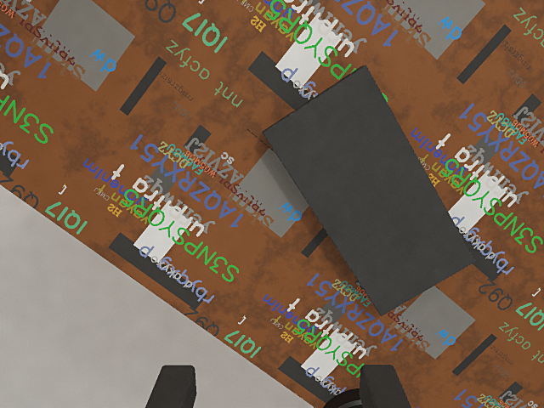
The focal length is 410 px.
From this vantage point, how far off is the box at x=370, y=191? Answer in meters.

Roughly 0.360 meters from the viewpoint.

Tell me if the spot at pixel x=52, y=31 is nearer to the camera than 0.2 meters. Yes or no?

No.

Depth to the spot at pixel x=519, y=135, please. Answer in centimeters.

The spot at pixel x=519, y=135 sits about 37.3 centimeters away.

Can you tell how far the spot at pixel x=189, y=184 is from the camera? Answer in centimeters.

Looks like 37.5 centimeters.

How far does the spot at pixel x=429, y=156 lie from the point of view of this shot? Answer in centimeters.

Looks like 37.5 centimeters.

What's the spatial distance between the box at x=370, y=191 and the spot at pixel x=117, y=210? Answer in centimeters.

Around 23.0 centimeters.

